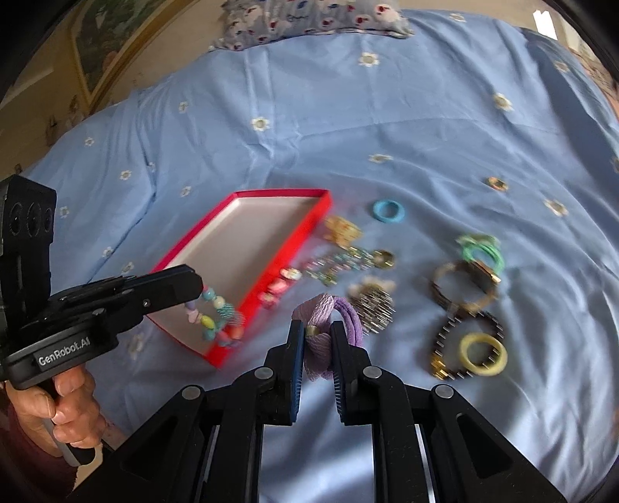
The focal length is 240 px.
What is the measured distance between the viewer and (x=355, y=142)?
466mm

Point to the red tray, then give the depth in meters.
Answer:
(247,232), 0.361 meters

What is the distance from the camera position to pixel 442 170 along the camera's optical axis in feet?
1.094

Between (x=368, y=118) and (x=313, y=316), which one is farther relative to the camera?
(x=368, y=118)

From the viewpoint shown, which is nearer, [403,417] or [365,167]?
[403,417]

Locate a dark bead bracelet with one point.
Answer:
(448, 336)

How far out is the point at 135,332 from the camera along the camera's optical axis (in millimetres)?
270

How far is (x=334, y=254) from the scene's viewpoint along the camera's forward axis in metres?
0.273

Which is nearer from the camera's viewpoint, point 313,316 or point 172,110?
point 313,316

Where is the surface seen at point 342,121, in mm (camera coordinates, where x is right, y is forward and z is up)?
(66, 477, 333)

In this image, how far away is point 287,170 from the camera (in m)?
0.487

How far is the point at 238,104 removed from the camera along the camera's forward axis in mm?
511

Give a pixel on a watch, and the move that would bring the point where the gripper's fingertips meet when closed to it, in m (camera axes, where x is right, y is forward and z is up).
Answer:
(464, 282), offset (0.138, 0.061, 0.020)

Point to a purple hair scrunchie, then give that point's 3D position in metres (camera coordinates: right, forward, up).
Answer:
(329, 313), at (0.008, 0.122, -0.025)

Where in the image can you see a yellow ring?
[484, 354]

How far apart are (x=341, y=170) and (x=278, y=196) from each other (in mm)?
124

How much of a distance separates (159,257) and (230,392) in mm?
465

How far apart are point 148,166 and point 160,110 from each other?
0.768ft

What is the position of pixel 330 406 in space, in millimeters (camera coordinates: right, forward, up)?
(11, 141, -96)

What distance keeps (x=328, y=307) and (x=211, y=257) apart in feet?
0.900

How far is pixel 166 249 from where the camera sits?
1.418 ft

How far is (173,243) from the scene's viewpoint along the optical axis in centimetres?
44.2

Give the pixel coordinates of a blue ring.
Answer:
(388, 211)
